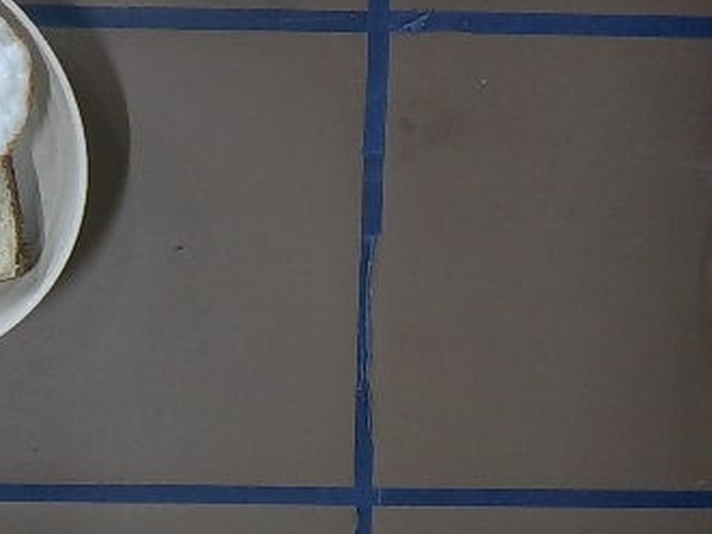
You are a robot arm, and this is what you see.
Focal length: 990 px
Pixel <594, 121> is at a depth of forty-seven centimetres.
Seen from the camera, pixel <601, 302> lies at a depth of forty-nine centimetres.
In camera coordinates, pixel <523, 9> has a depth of forty-six centimetres.
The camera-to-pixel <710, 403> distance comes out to fifty-one centimetres.
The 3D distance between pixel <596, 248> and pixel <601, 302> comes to three centimetres.
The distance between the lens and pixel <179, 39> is forty-six centimetres.
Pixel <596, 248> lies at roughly forty-nine centimetres from the camera.
